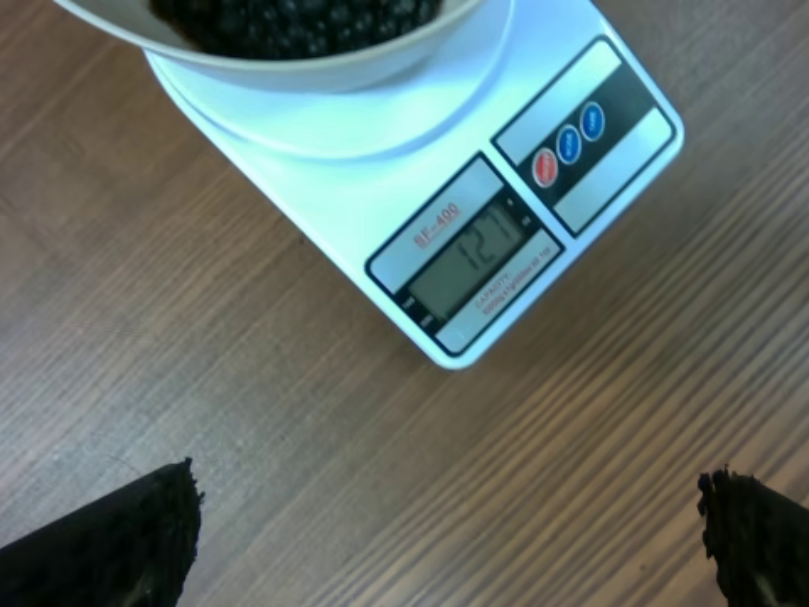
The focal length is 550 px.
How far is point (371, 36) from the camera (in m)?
0.187
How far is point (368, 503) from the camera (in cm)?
24.4
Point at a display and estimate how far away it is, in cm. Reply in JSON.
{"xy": [476, 252], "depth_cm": 22.7}
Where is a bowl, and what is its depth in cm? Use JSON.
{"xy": [337, 73], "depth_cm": 14.2}
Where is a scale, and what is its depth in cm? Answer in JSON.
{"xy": [454, 174], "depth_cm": 22.1}
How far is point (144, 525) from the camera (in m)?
0.078
